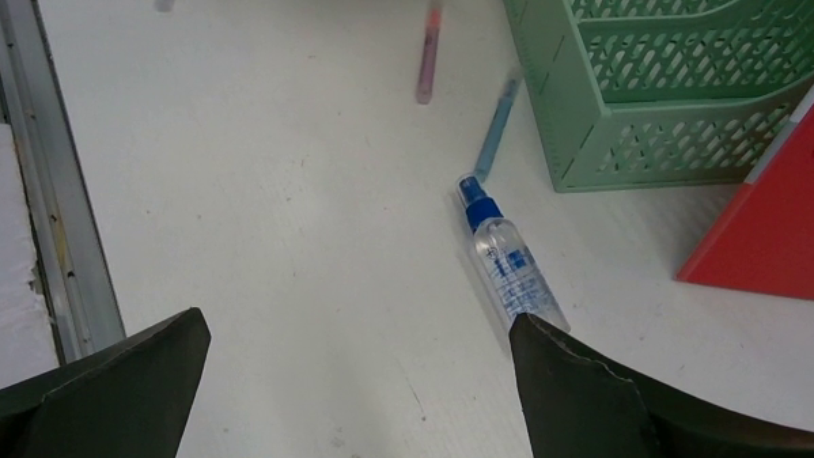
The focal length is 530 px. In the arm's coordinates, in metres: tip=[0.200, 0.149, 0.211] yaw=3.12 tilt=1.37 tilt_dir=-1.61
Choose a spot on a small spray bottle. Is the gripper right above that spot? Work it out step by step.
Small spray bottle: at (510, 265)
Spot straight below the gripper: (353, 442)
Gap right in the picture ≈ 0.100 m
Gap up in the picture ≈ 0.107 m
Picture right, in the arm's axes = (cos(yaw), sin(yaw)) = (cos(3.12), sin(3.12)) = (-1.000, 0.022)
Picture up, in the arm's axes = (-sin(yaw), cos(yaw)) = (-0.022, -1.000)
Move = gap right × picture right + gap up × picture up = 0.100 × (-1.000, 0.022) + 0.107 × (-0.022, -1.000) = (-0.102, -0.105) m
Target = tip + move = (0.200, 0.149) + (-0.102, -0.105) = (0.098, 0.044) m
Distance to move = √((-0.102)² + (-0.105)²) = 0.146 m
Lined up (within 0.02 m)? 0.146 ≥ 0.02, so no
